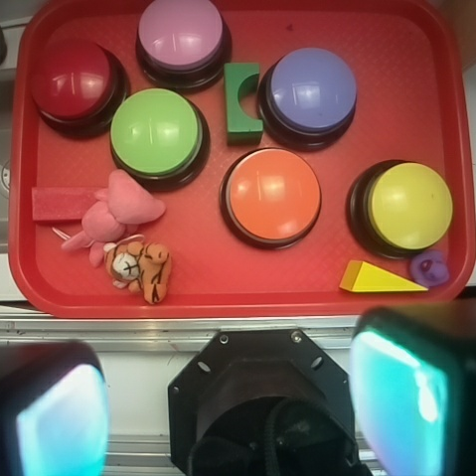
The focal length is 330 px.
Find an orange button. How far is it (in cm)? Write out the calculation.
Pixel: (273, 195)
Opposite edges: (270, 148), (270, 248)
Span in the image = 248 - 148 = 100 px
Physical span: about 8.1 cm
Distance from the camera = focal length * physical span / span in the image = 330 * 8.1 / 100 = 26.7 cm
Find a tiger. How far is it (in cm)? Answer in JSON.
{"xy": [141, 265], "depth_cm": 25.6}
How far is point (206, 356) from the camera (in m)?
0.267
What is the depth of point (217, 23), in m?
0.250
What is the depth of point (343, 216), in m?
0.285
